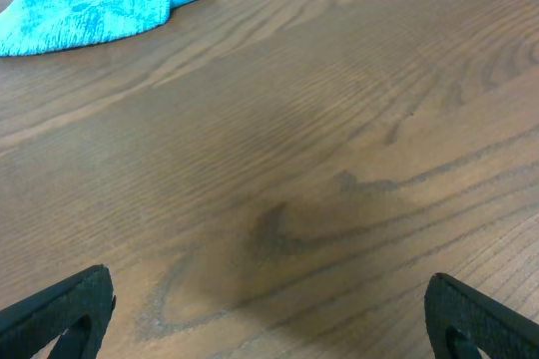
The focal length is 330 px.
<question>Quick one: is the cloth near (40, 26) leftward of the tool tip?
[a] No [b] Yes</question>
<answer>[b]</answer>
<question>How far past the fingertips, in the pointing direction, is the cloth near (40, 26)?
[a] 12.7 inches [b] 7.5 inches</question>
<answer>[a]</answer>
